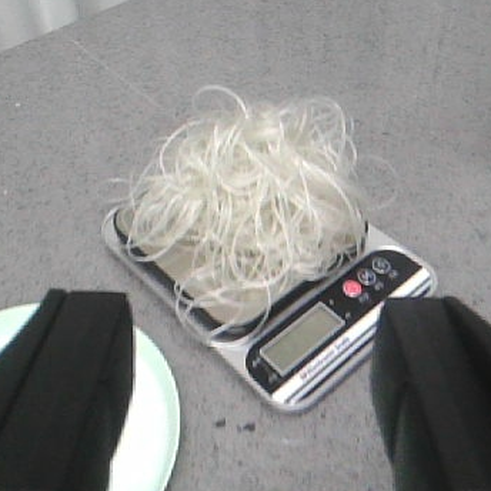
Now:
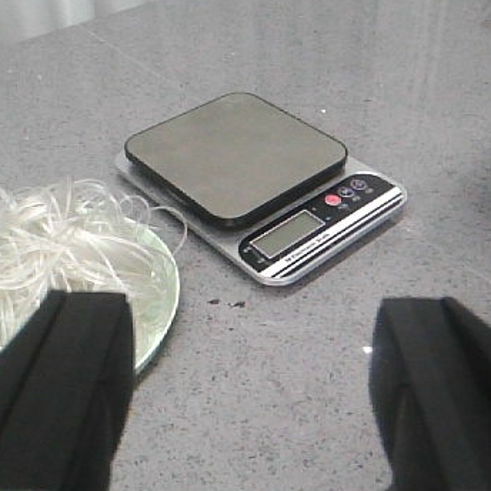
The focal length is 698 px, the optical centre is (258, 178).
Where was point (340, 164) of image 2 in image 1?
[359, 238]
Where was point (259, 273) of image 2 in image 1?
[270, 396]
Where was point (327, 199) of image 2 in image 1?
[345, 287]
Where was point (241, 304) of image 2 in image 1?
[251, 427]
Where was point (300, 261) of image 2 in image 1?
[317, 379]
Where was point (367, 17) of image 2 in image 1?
[382, 15]
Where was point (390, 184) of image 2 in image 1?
[417, 265]
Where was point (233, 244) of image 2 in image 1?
[240, 354]
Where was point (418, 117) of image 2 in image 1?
[444, 156]
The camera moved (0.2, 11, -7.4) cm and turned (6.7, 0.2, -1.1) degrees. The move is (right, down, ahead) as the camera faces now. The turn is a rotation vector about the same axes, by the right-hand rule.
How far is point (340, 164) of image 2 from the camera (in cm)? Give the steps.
Match in image 1: (359, 238)
Lens distortion: small
Corrected for the turn = (359, 238) rotated by (-6.7, -0.2, 1.1) degrees = (356, 323)
Shift in y = 323 - 164 = 159 px
Pixels from centre = 323 - 178 = 145 px
Depth = (focal length * move down - pixels from centre * move ahead) / shift = (698 * 11 - 145 * (-7.4)) / 159 = (7678 - (-1073)) / 159 = 8751 / 159 = 55.0 cm
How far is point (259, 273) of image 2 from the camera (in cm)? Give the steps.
Match in image 1: (270, 396)
Lens distortion: small
Corrected for the turn = (270, 396) rotated by (-6.7, -0.2, 1.1) degrees = (263, 490)
Shift in y = 490 - 273 = 217 px
Pixels from centre = 490 - 178 = 312 px
Depth = (focal length * move down - pixels from centre * move ahead) / shift = (698 * 11 - 312 * (-7.4)) / 217 = (7678 - (-2308.8)) / 217 = 9986.8 / 217 = 46.0 cm
